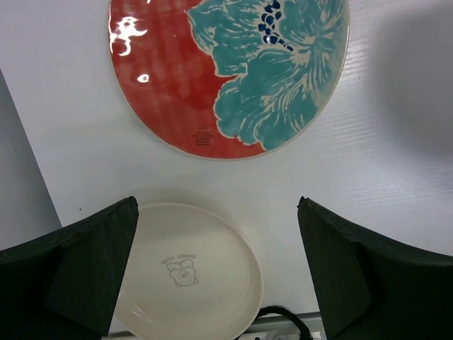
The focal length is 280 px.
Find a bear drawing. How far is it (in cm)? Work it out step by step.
Position in the image: (182, 273)
Edges: (171, 276), (195, 270)
Apparent size = √((195 − 171)² + (276 − 270)²) = 25 px
Actual size ≈ 3.1 cm
Distance from the camera = focal length × actual size ÷ apparent size = 280 × 3.1 ÷ 25 = 34.7 cm
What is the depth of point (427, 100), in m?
0.26
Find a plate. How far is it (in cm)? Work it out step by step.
Position in the image: (227, 78)
Edges: (118, 79), (337, 79)
Apparent size = 337 − 118 = 219 px
Actual size ≈ 20.9 cm
Distance from the camera = focal length × actual size ÷ apparent size = 280 × 20.9 ÷ 219 = 26.7 cm
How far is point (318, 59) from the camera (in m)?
0.25
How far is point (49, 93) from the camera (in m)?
0.30
